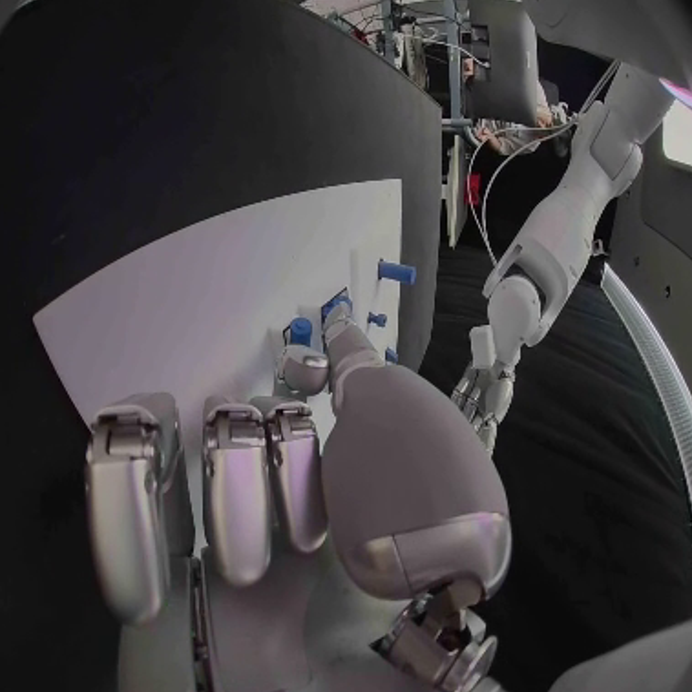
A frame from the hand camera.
* **nearest to cam (the surface at 349,128|the surface at 282,272):** surface at 282,272
* **depth to the surface at 523,316 (centimeters):** 29.3
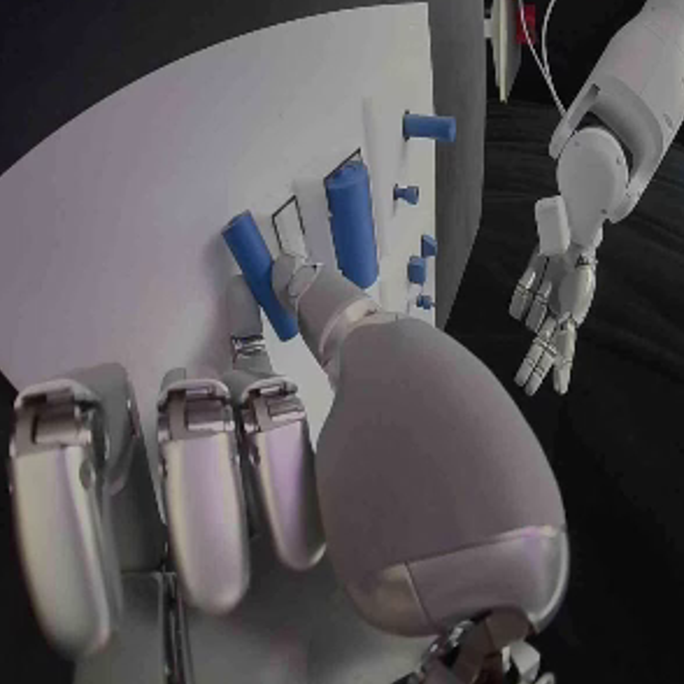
* **nearest to cam (the surface at 587,198|the surface at 129,175):** surface at 129,175
* **depth to the surface at 508,31 (centimeters):** 104.2
